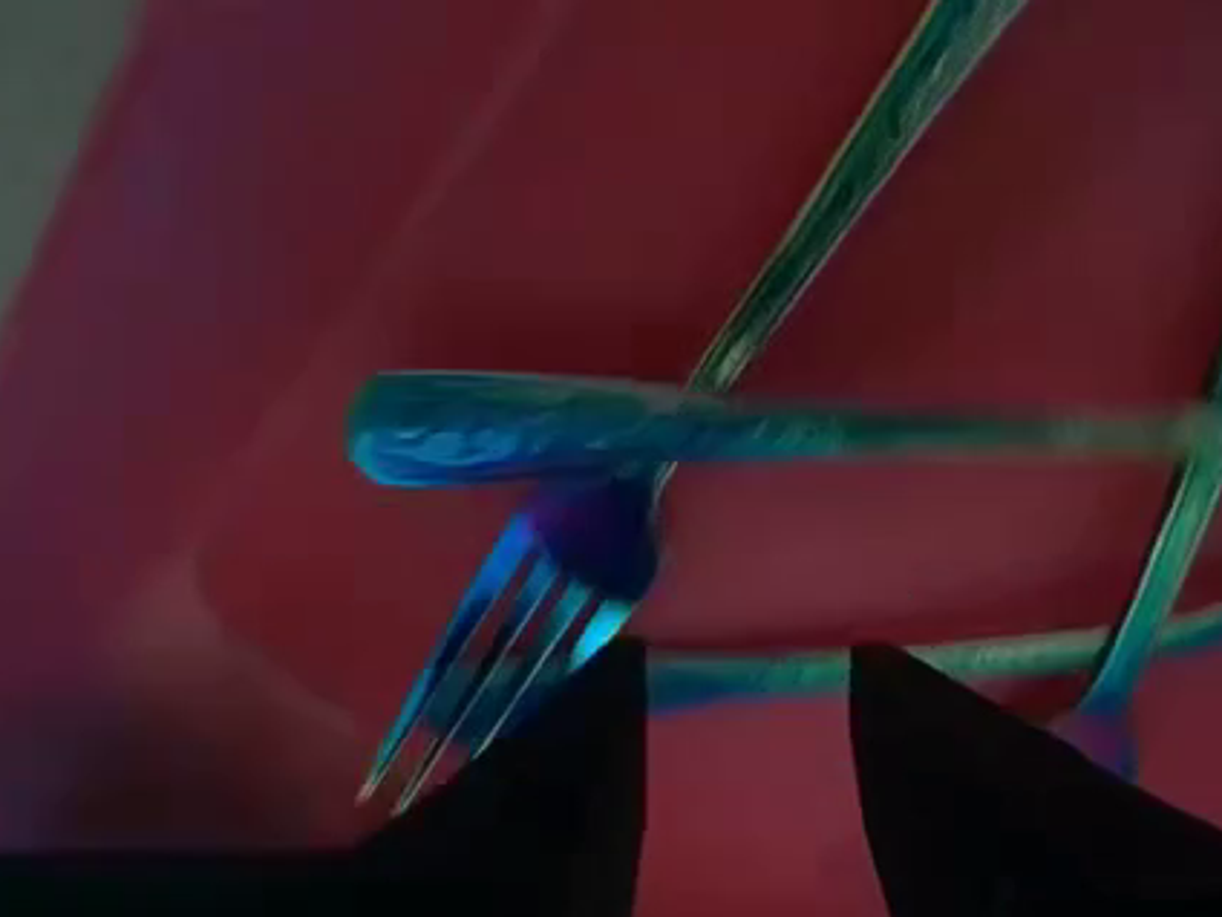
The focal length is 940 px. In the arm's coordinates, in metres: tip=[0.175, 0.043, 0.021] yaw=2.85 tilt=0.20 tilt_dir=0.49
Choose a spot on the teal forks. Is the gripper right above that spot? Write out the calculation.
Teal forks: at (822, 433)
Spot straight below the gripper: (786, 530)
Offset right in the picture ≈ 0.004 m
Offset up in the picture ≈ 0.017 m
Picture right, in the arm's axes = (cos(yaw), sin(yaw)) = (cos(2.85), sin(2.85)) = (-0.958, 0.287)
Picture up, in the arm's axes = (-sin(yaw), cos(yaw)) = (-0.287, -0.958)
Move = offset right * picture right + offset up * picture up = 0.004 * (-0.958, 0.287) + 0.017 * (-0.287, -0.958) = (-0.009, -0.015) m
Goal = tip + move = (0.175, 0.043) + (-0.009, -0.015) = (0.166, 0.028) m
Length of the move = sqrt((-0.009)^2 + (-0.015)^2) = 0.017 m
Lined up (within 0.02 m)? 0.017 < 0.02, so yes
